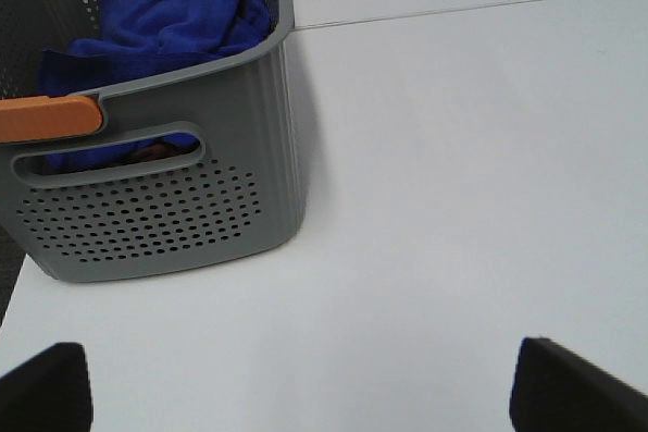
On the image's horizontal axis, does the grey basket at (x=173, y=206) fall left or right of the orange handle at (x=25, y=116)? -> right
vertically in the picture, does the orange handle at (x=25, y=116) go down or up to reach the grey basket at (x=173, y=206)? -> down
